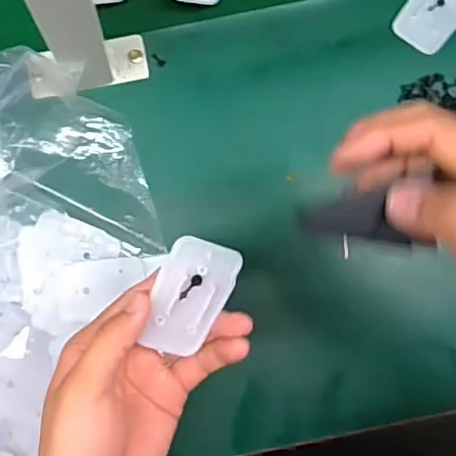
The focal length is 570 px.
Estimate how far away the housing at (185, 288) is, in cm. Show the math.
Opposite edges: (208, 241), (169, 355)
Real size: about 6.7 cm
Size in pixels = sqrt((208 - 169)^2 + (355 - 241)^2) = 120 px
Distance from the camera = focal length * real size / size in pixels = 570 * 6.7 / 120 = 31.8 cm
